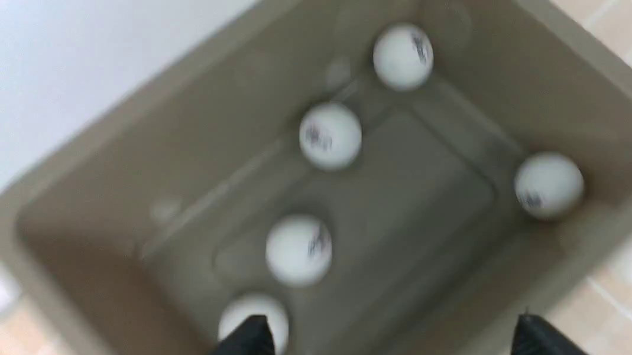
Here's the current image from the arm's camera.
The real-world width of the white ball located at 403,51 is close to 3.9 cm.
